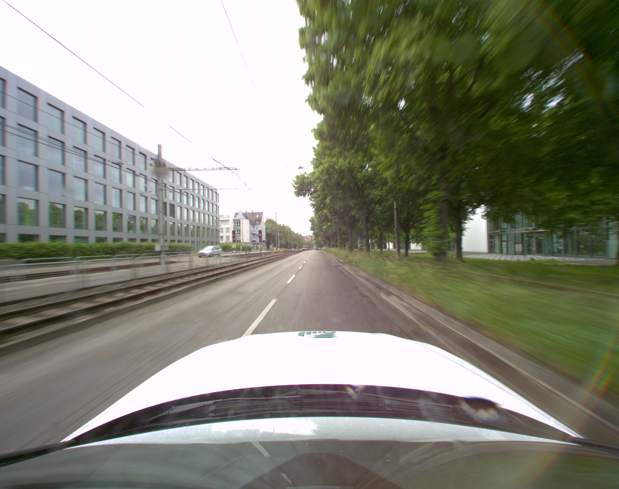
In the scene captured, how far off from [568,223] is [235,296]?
2064 centimetres

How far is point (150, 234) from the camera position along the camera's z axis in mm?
39217

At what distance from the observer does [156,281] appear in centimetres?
990

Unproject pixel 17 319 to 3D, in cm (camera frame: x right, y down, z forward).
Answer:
(-668, 170, 522)

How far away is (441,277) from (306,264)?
14.3m

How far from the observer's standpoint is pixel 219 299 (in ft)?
22.5

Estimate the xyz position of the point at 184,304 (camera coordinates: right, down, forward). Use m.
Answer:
(-3.55, 1.64, 6.34)

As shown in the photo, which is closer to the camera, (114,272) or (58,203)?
(114,272)

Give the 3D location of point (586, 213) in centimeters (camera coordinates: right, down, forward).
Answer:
(1791, -190, 1520)

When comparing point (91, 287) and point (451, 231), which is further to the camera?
point (451, 231)

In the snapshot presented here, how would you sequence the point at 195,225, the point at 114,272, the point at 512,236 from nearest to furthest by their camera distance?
the point at 114,272
the point at 512,236
the point at 195,225

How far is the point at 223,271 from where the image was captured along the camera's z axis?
1549cm

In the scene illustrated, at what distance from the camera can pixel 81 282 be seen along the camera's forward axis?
960 centimetres

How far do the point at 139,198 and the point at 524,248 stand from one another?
5907 centimetres

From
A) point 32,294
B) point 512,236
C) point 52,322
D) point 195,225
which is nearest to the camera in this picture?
point 52,322

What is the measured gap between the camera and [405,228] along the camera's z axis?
26.5 m

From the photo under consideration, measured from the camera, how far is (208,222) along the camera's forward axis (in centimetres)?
6132

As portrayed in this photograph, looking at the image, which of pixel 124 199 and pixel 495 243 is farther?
pixel 495 243

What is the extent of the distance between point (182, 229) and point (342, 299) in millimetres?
51209

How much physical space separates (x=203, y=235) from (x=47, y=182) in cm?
3461

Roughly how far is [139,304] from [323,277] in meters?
7.64

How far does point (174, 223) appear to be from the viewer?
46.5 metres

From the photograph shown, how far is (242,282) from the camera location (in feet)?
32.5
